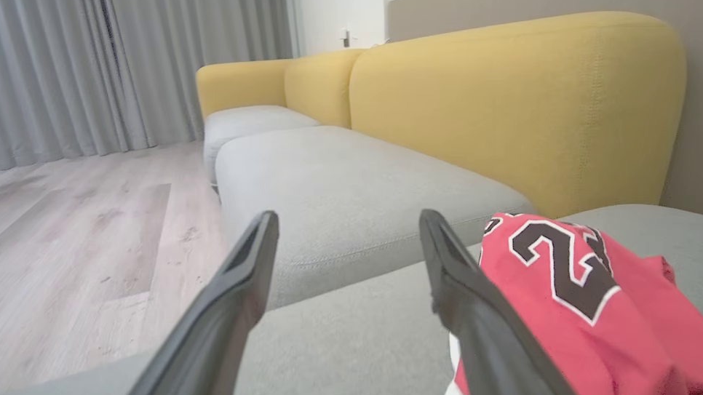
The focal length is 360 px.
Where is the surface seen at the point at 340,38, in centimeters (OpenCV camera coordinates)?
(-6.9, -102.9, 227.9)

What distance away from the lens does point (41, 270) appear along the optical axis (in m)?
1.19

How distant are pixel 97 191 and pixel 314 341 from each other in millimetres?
2222

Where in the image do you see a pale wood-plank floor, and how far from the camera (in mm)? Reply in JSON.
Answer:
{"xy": [27, 265], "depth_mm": 1235}

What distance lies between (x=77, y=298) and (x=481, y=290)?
1.31 metres

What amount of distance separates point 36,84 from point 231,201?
3022 mm

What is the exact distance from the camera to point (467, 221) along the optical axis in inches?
24.69

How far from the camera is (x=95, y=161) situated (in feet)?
9.17

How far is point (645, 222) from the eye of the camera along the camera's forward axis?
50.2cm

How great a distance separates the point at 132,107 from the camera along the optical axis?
3.00 m

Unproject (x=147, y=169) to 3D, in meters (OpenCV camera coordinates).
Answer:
(-1.409, -0.196, 2.417)

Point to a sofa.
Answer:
[390,156]

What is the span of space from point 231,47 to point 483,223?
10.501 ft

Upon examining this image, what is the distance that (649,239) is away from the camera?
44.7 centimetres

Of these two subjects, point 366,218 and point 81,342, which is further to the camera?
point 81,342

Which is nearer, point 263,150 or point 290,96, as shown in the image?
point 263,150

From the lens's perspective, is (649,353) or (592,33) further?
(592,33)

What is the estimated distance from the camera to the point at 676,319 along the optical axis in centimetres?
22.2

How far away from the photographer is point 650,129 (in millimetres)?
682
